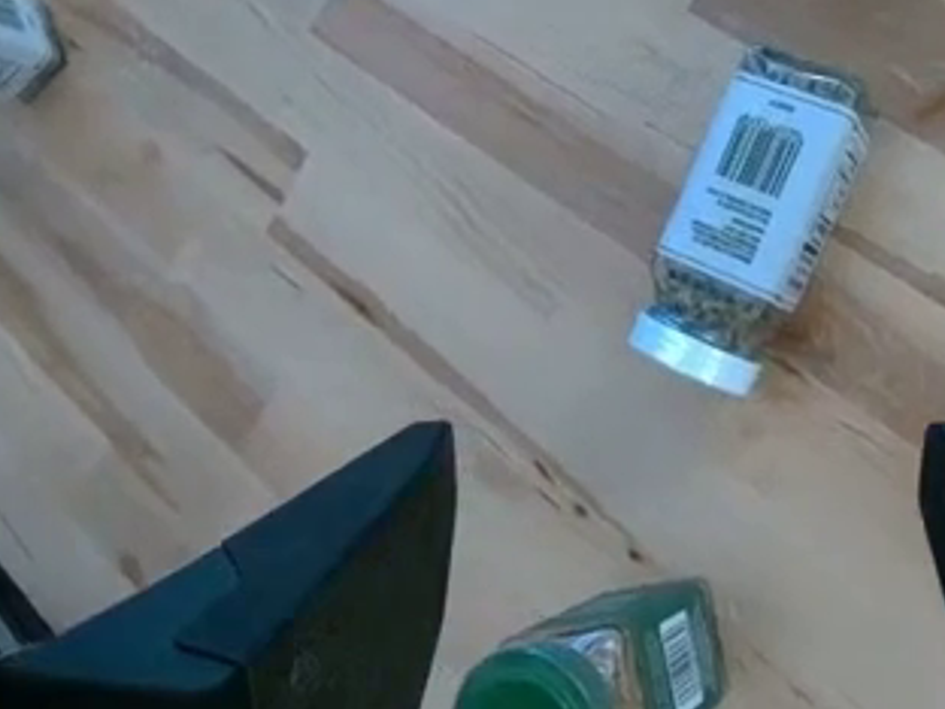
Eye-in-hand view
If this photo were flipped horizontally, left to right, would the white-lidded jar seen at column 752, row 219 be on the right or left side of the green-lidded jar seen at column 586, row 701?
left
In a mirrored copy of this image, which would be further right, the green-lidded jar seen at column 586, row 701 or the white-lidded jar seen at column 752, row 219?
the green-lidded jar
